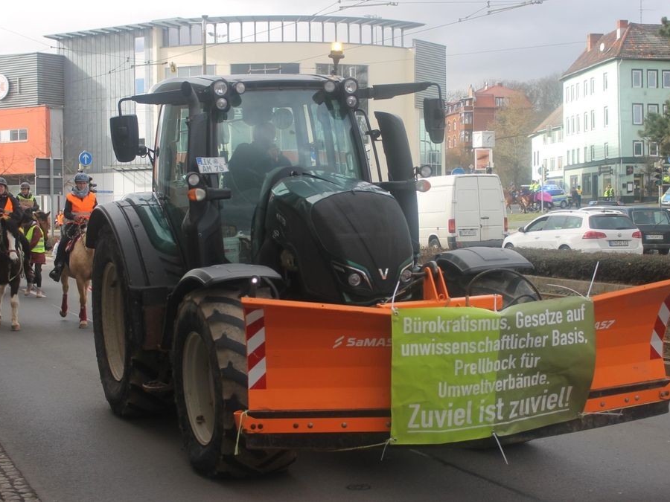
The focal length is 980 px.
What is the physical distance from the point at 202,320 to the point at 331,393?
1008 millimetres

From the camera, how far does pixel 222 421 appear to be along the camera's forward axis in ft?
19.5

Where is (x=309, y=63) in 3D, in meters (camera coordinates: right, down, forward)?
(-1.67, -12.19, 63.61)

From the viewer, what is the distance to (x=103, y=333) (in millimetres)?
9009

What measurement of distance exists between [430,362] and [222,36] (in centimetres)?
5923

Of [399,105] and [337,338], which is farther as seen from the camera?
[399,105]

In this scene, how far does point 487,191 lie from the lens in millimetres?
29657

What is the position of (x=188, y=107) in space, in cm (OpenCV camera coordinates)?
(-112, -110, 749)

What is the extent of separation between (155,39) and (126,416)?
198ft

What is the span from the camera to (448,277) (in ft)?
22.5

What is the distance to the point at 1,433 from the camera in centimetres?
803

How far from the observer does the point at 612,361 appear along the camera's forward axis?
6208mm

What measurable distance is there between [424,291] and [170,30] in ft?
206

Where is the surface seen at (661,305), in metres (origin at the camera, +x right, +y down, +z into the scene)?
(2.11, 0.35, 6.33)

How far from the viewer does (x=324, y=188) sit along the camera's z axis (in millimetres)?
6664

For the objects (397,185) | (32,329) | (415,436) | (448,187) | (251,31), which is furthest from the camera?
(251,31)

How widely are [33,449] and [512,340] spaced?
390cm

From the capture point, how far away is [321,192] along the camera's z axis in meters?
6.55

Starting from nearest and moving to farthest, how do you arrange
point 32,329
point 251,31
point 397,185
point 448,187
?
point 397,185 < point 32,329 < point 448,187 < point 251,31

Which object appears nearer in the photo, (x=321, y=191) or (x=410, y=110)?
(x=321, y=191)

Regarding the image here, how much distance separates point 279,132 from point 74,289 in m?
16.6

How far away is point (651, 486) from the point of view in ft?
20.6

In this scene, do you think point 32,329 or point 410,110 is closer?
point 32,329
